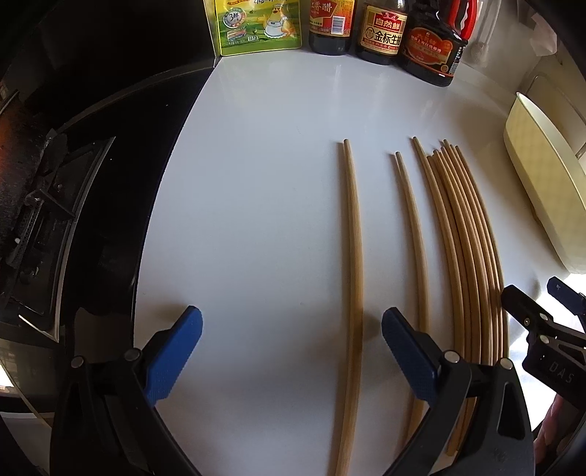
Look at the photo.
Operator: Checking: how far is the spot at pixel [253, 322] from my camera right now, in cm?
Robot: 11.7 centimeters
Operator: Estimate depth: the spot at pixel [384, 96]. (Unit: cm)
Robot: 19.7 centimeters
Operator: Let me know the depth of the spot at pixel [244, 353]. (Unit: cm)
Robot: 11.0 centimeters
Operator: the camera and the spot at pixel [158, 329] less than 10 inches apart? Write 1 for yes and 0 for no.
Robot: 1
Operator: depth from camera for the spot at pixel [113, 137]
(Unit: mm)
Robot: 184 millimeters
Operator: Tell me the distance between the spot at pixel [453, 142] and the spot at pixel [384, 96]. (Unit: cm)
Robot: 9.2 centimeters
